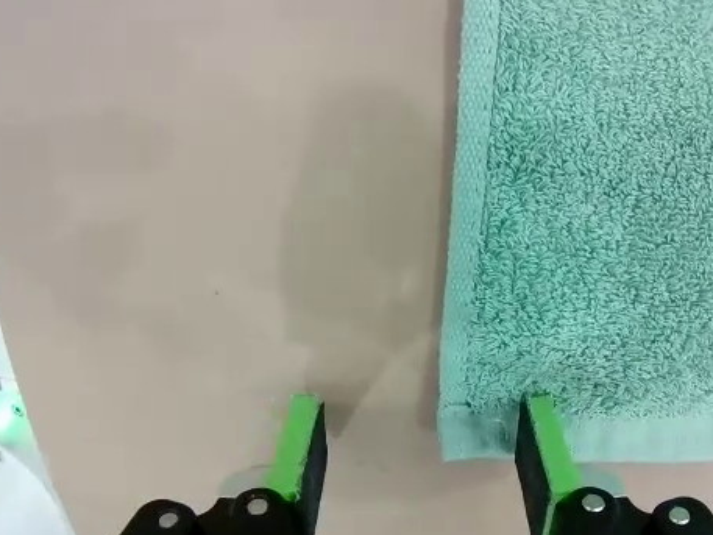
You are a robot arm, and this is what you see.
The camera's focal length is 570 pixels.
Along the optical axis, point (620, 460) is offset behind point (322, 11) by 3.3 cm.
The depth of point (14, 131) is 13.8 cm.
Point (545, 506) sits 10.1 cm from the camera.
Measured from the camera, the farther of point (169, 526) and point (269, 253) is point (269, 253).
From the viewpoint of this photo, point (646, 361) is 13.7 cm away.
